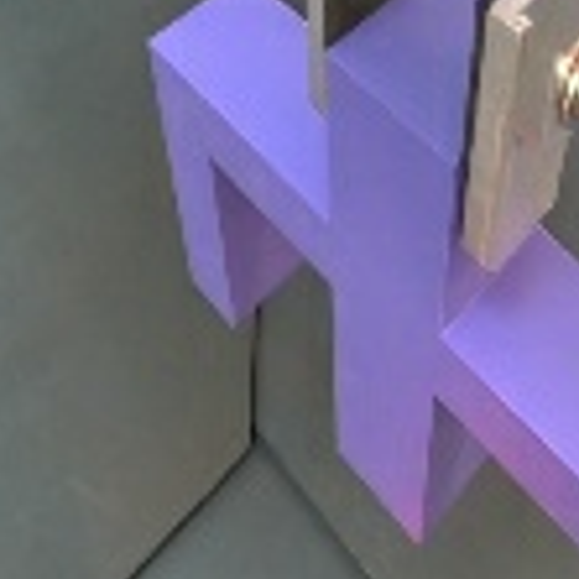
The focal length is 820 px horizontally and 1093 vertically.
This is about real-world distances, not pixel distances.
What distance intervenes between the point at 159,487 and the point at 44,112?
14.0 centimetres

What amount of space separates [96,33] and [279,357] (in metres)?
0.14

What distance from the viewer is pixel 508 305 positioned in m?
0.16

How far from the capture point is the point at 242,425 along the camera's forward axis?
0.42 m

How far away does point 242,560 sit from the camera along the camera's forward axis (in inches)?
15.76

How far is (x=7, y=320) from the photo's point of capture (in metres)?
0.37

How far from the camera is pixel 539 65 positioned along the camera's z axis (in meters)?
0.12

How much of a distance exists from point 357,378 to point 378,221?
48 millimetres

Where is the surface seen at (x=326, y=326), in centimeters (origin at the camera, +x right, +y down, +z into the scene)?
(1.8, 1.3, 39.7)

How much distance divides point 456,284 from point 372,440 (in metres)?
0.06

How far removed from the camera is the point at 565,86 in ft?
0.39

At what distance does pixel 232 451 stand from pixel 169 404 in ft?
0.12

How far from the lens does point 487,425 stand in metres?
0.16

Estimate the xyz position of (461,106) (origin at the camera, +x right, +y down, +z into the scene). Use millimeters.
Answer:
(30, -24, 142)

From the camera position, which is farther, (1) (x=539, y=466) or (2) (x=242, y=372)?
(2) (x=242, y=372)

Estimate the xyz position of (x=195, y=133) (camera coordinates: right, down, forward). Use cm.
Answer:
(-2.4, -3.0, 21.5)

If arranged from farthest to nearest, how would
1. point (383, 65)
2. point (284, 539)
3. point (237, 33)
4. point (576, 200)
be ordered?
1. point (284, 539)
2. point (576, 200)
3. point (237, 33)
4. point (383, 65)

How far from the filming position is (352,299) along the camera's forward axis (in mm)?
186

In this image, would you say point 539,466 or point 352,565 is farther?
point 352,565

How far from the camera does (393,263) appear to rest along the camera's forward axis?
16.4 cm

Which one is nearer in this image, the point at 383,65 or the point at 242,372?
the point at 383,65

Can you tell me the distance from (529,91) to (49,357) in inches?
11.65

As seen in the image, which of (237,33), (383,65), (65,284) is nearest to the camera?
(383,65)
